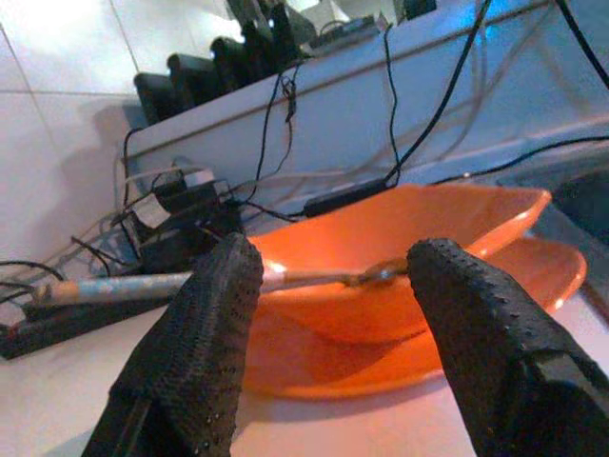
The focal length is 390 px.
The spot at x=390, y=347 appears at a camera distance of 20.0 cm.
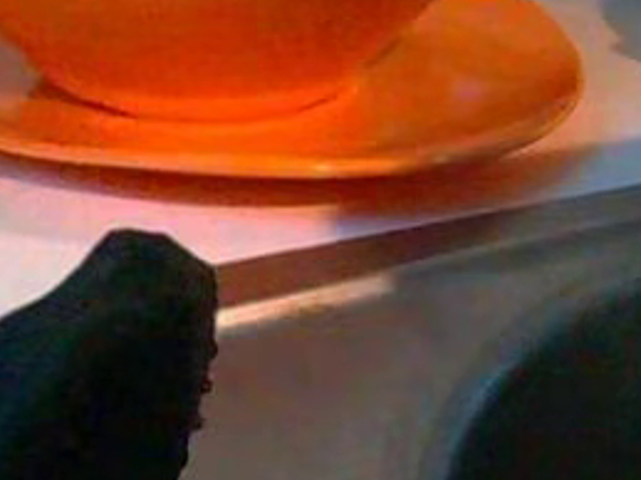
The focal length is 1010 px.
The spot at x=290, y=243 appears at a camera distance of 23.7 cm.
